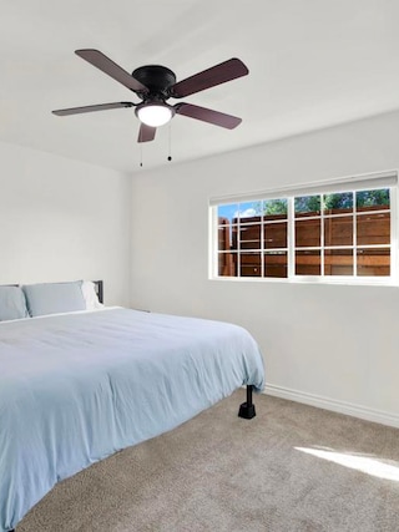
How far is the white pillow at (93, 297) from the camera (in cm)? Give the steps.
Opposite edges: (87, 280), (95, 309)
Real size ≈ 32.7 cm
Size in the image = √((95 − 87)² + (309 − 280)²) = 30 px
Focal length ≈ 360 px
Distance from the camera = focal length × real size / size in the image = 360 × 32.7 / 30 = 392.4 cm
